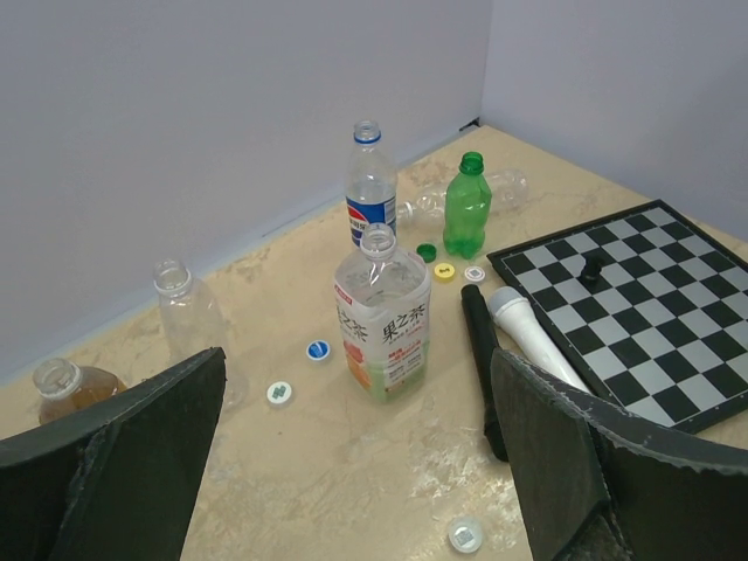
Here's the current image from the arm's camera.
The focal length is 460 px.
Q1. Who is nearer to the camera, the bottle at <382, 281> or the black microphone?
A1. the bottle

Q2. The bottle at <382, 281> and the white cap at <465, 534>: distance (cm)?
A2. 25.3 centimetres

Q3. Compute the depth of the white tube in camera coordinates. [cm]
A3. 55.2 centimetres

Q4. Set the gripper width for the bottle at <382, 281>: how wide is it (cm)?
A4. 8.6 centimetres

